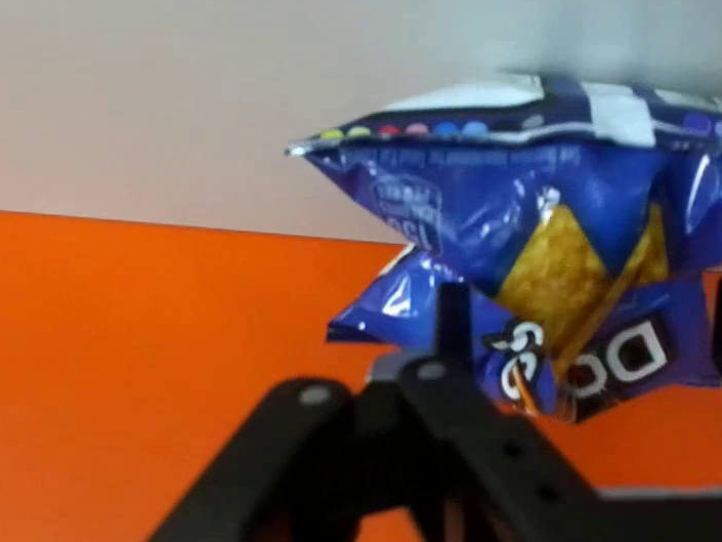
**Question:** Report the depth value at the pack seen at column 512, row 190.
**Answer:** 17.8 cm

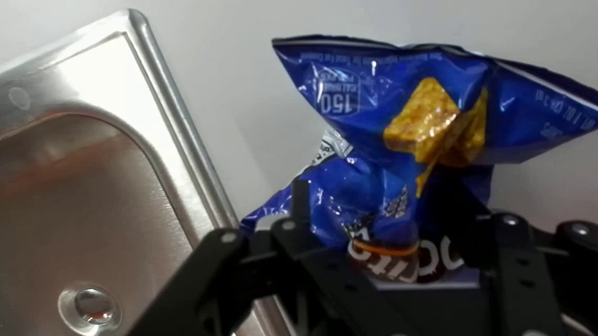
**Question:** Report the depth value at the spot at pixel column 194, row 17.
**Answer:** 21.3 cm

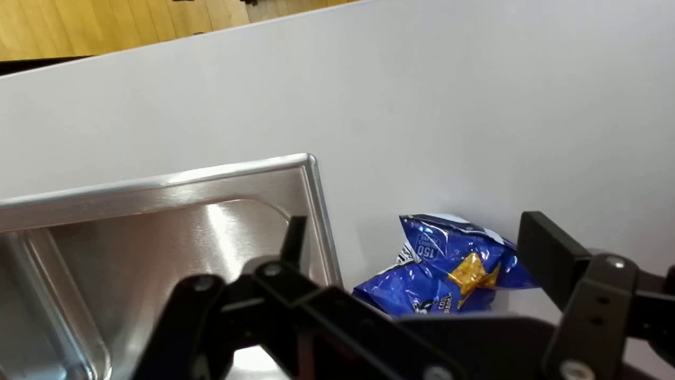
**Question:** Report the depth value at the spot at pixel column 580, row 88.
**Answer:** 31.5 cm

